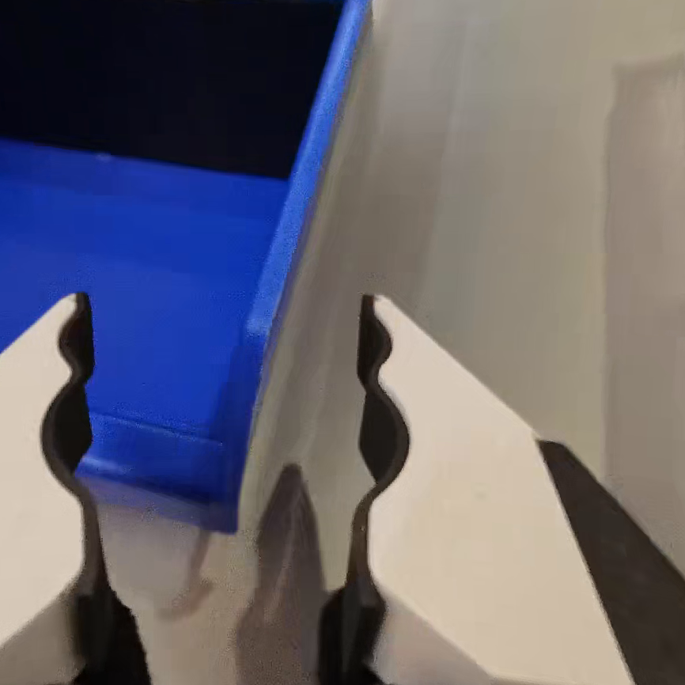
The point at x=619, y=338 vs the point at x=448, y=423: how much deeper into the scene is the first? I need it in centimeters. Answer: approximately 13.6 cm
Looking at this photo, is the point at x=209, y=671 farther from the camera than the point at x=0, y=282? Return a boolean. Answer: false
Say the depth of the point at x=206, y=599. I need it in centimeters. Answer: approximately 17.4 cm
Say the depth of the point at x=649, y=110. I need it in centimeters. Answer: approximately 29.9 cm
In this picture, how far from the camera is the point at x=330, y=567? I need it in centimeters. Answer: approximately 18.3 cm
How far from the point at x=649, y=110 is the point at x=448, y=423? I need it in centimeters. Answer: approximately 25.3 cm
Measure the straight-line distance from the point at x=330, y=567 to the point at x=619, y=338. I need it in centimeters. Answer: approximately 12.6 cm
